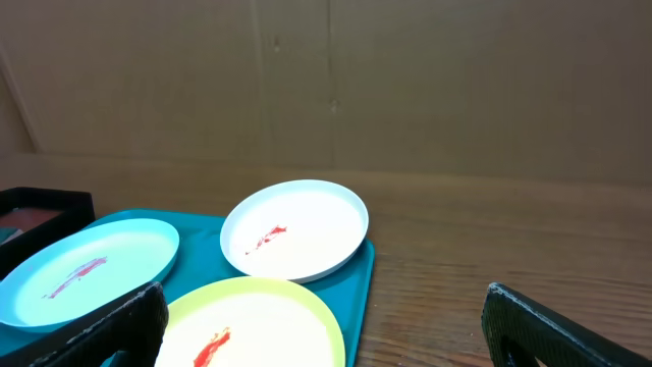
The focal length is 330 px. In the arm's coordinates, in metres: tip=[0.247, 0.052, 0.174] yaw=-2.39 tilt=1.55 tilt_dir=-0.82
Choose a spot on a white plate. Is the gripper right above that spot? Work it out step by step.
White plate: pixel (295, 229)
Where the gripper would land: below the image
Gap right in the image ≈ -0.047 m
Gap up in the image ≈ 0.294 m
Image right, in the arm's axes = (cos(yaw), sin(yaw)) = (cos(-2.39), sin(-2.39)) = (-0.731, -0.683)
Image up, in the arm's axes = (-sin(yaw), cos(yaw)) = (0.683, -0.731)
Move = gap right × image right + gap up × image up = -0.047 × (-0.731, -0.683) + 0.294 × (0.683, -0.731) = (0.235, -0.183) m
New position = tip + move = (0.247, 0.052) + (0.235, -0.183) = (0.482, -0.131) m
Length of the move = √(0.235² + (-0.183)²) = 0.298 m
Lined up (within 0.02 m)? 0.298 ≥ 0.02, so no
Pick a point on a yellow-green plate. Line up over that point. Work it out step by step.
Yellow-green plate: pixel (255, 326)
Where the gripper would land: below the image
Gap right in the image ≈ -0.074 m
Gap up in the image ≈ 0.149 m
Image right, in the arm's axes = (cos(yaw), sin(yaw)) = (cos(-2.39), sin(-2.39)) = (-0.731, -0.683)
Image up, in the arm's axes = (-sin(yaw), cos(yaw)) = (0.683, -0.731)
Move = gap right × image right + gap up × image up = -0.074 × (-0.731, -0.683) + 0.149 × (0.683, -0.731) = (0.156, -0.058) m
New position = tip + move = (0.247, 0.052) + (0.156, -0.058) = (0.403, -0.006) m
Length of the move = √(0.156² + (-0.058)²) = 0.166 m
Already lined up (within 0.02 m)? 0.166 ≥ 0.02, so no
